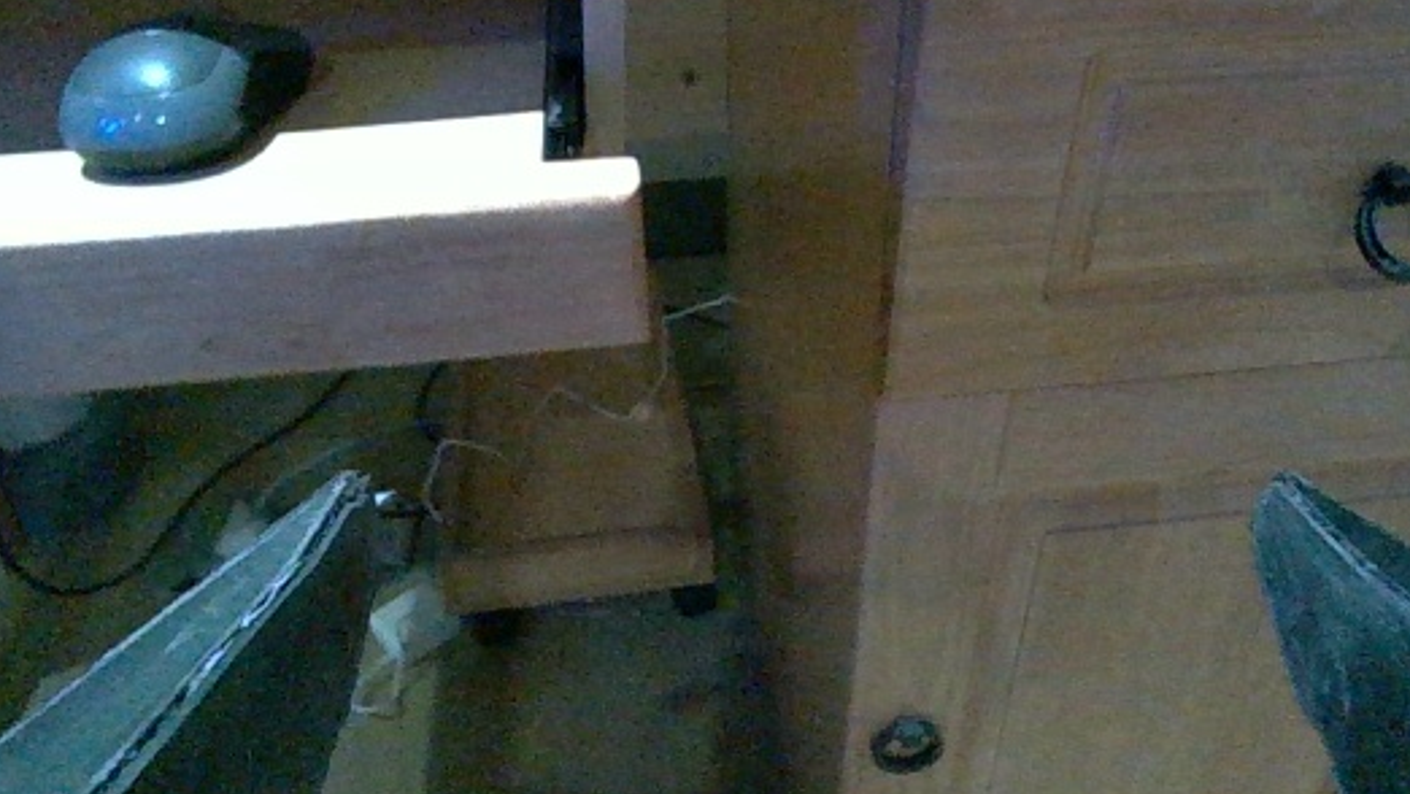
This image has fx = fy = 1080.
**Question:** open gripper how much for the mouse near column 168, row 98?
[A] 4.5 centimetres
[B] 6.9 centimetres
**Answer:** B

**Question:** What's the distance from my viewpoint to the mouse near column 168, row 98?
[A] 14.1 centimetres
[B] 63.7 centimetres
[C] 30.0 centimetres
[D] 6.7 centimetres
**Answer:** C

